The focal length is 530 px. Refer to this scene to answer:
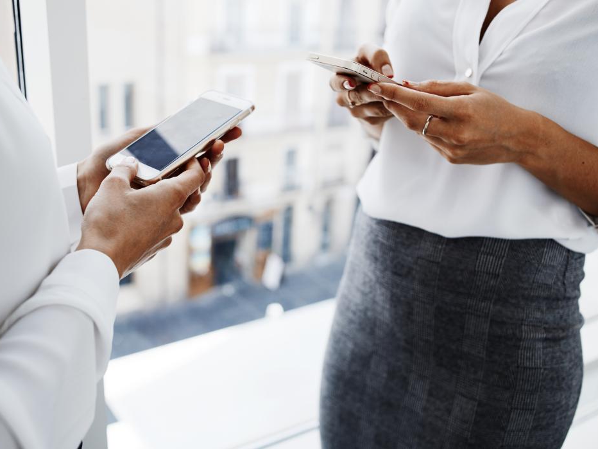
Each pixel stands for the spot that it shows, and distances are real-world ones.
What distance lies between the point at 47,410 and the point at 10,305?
0.26 feet

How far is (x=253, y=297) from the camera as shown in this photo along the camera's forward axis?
2858mm

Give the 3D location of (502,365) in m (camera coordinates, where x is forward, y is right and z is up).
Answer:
(0.72, 0.28, -0.19)

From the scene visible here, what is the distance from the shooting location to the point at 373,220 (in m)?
0.82

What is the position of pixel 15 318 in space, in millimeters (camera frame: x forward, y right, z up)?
(375, -203, -67)

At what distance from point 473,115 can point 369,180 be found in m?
0.26

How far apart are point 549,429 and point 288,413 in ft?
2.54

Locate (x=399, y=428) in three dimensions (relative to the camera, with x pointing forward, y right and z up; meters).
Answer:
(0.83, 0.16, -0.32)

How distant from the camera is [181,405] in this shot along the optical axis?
4.55 feet

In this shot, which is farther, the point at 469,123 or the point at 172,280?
the point at 172,280

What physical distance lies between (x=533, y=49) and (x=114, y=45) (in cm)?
213

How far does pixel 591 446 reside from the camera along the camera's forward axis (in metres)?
1.25

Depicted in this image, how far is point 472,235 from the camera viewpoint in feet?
2.35

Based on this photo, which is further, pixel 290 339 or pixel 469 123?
pixel 290 339

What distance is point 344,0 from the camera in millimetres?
3068

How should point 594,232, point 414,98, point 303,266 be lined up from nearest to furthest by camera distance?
point 414,98
point 594,232
point 303,266

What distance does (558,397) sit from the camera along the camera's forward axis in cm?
72

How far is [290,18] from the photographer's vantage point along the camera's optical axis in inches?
118

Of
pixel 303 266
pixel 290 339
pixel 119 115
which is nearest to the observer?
pixel 290 339

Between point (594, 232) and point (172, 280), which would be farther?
point (172, 280)

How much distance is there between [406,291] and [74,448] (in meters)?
0.50

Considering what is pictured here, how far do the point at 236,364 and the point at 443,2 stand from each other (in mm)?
1176

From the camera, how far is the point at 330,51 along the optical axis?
9.92 feet
